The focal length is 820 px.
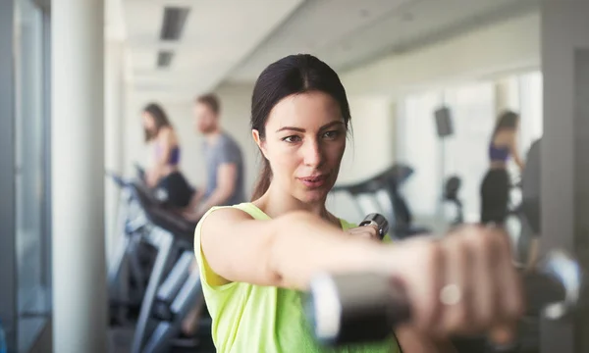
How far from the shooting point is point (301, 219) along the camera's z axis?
0.56 m

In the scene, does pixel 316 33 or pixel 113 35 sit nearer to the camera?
pixel 316 33

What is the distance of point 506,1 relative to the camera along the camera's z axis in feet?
14.6

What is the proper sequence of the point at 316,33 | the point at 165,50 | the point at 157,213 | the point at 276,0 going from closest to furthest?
the point at 157,213, the point at 276,0, the point at 316,33, the point at 165,50

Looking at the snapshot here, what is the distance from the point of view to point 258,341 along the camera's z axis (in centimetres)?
90

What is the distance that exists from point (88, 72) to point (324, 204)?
92.2 inches

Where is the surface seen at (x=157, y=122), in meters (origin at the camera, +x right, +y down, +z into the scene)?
(-1.00, -0.40, 5.97)

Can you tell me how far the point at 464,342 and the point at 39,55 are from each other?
2949 millimetres

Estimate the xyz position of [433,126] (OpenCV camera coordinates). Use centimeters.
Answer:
(97, -35, 573)

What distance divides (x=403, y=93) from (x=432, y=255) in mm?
5788

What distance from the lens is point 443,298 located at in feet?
1.10

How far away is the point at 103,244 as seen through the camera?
11.0 feet

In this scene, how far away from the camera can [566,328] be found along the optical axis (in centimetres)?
389

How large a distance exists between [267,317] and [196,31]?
6.82m

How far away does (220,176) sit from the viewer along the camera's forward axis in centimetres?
432

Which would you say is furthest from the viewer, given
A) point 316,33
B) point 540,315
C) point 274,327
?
point 316,33

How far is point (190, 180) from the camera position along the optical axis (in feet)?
59.2

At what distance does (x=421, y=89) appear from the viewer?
230 inches

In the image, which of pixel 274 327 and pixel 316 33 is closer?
pixel 274 327

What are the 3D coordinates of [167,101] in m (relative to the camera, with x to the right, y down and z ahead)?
(-2.92, -1.72, 18.80)

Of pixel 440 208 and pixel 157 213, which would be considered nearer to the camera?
pixel 157 213

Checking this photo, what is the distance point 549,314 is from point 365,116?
5.37 m

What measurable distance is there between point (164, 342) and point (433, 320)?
4.26m
